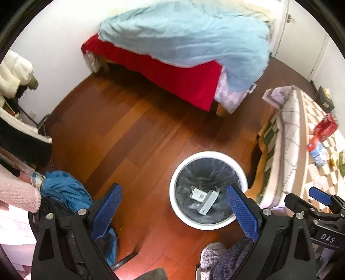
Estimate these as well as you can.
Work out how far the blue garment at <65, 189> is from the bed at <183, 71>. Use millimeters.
841 mm
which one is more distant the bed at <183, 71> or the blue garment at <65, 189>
the bed
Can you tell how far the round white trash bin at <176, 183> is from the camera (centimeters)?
39.5 cm
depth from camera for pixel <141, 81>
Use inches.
41.7 in
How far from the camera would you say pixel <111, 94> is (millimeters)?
1011 mm
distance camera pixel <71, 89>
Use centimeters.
104.8 cm
